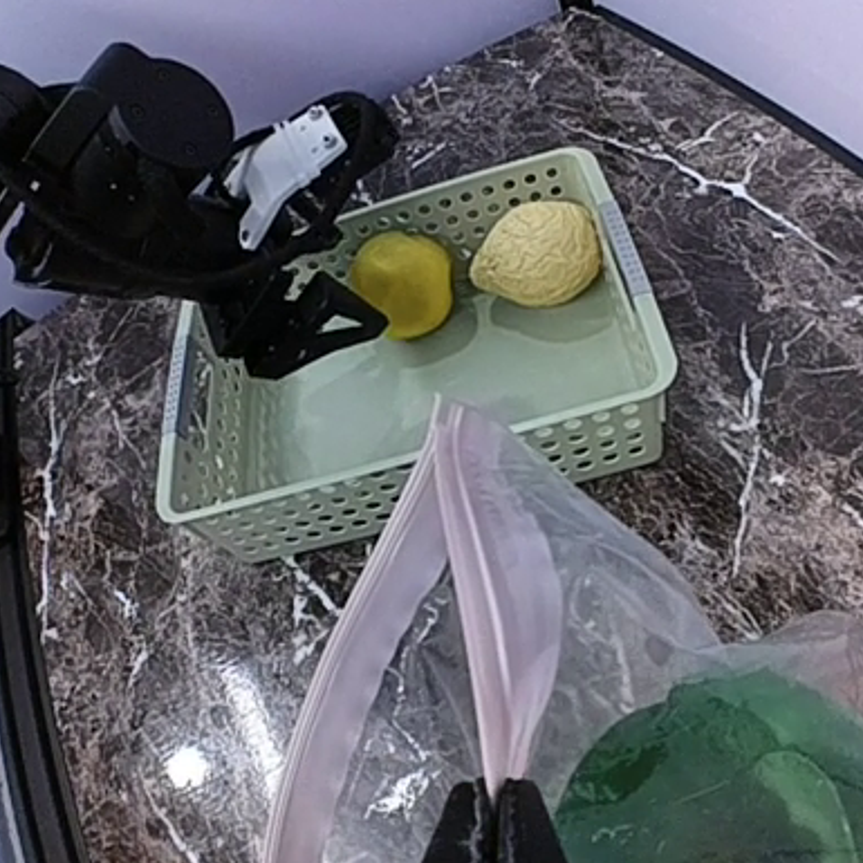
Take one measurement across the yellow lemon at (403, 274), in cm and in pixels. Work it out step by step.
Actual span ~ 7.5 cm
Endpoints: (374, 235), (441, 325)
Span in pixels = sqrt((441 - 374)**2 + (325 - 235)**2) = 112 px
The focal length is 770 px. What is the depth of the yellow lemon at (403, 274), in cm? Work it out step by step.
Depth = focal length * actual span / span in pixels = 770 * 7.5 / 112 = 51.6 cm
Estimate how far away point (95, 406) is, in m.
0.60
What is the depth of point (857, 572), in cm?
37.0
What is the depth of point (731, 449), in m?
0.43
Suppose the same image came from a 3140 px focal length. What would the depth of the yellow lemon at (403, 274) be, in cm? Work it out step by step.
Depth = focal length * actual span / span in pixels = 3140 * 7.5 / 112 = 210.3 cm
